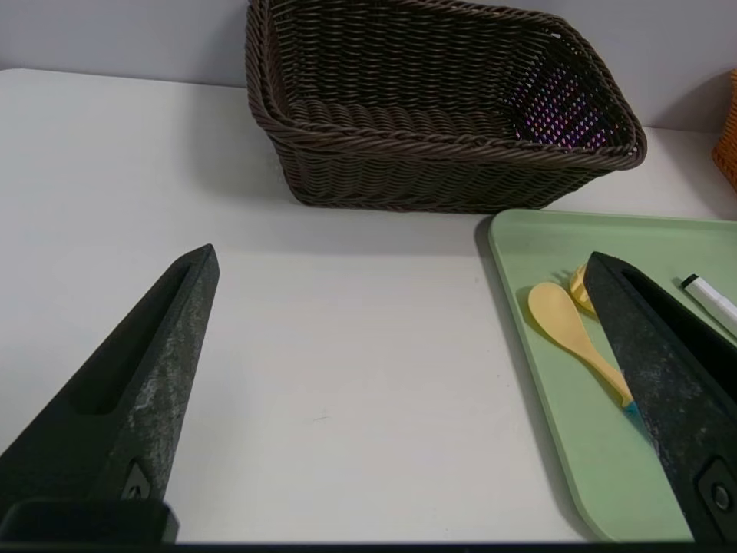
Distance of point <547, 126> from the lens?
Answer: Roughly 46.5 cm from the viewpoint.
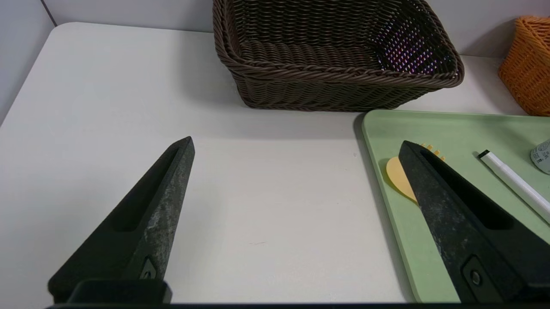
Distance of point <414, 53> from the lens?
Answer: Roughly 39.5 cm from the viewpoint.
